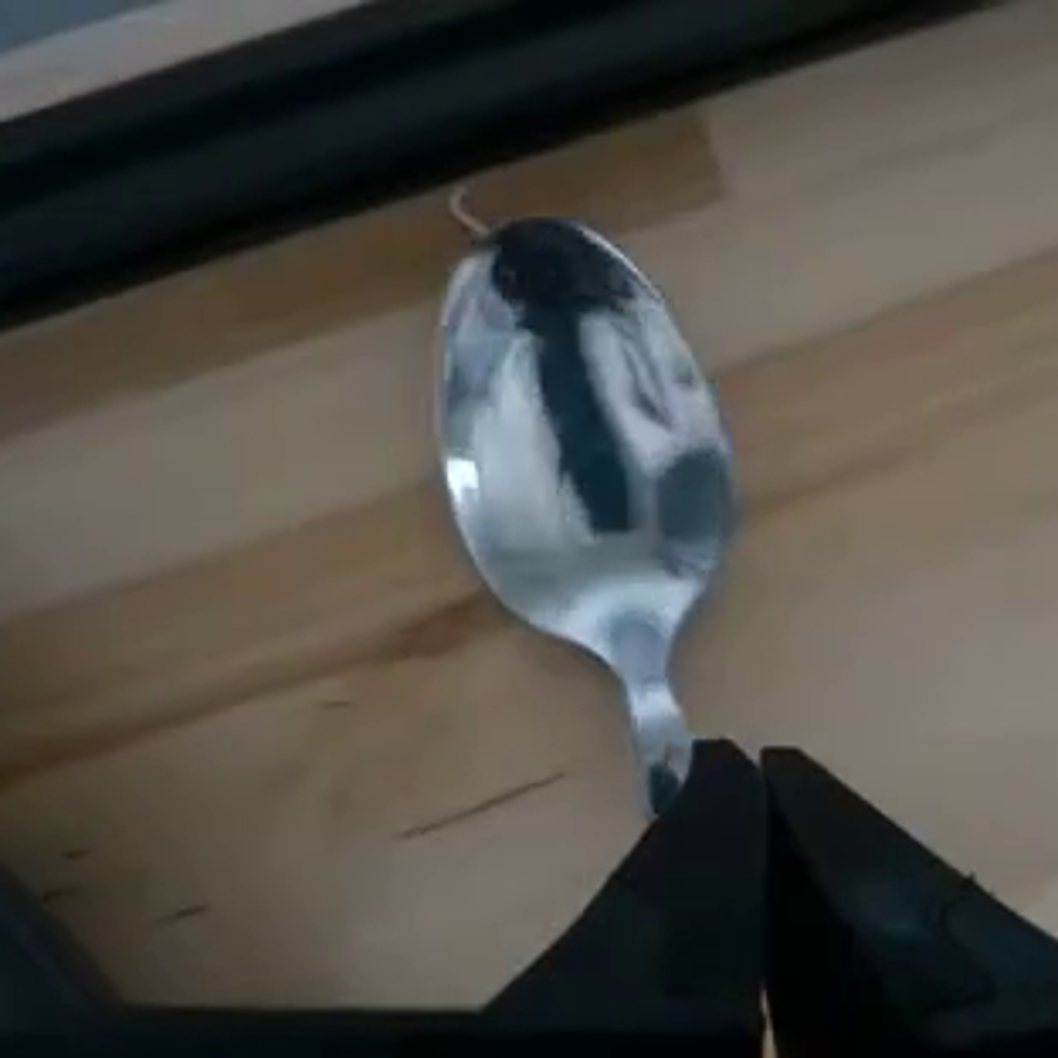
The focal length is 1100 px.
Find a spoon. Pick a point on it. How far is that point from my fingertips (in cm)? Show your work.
Where the fingertips would meet: pixel (775, 813), depth ≈ 11.0 cm
Spoon: pixel (584, 442), depth ≈ 14.2 cm
Forward = object depth - fingertip depth = 14.2 - 11.0 = 3.2 cm
Right of the fingertips ≈ -2.2 cm
Down from the fingertips ≈ -4.2 cm
Total distance = √(forward² + right² + down²) = √(3.2² + (-2.2)² + (-4.2)²) = 5.7 cm
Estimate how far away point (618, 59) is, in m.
0.140
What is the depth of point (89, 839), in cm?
14.8
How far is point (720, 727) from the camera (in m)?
0.150
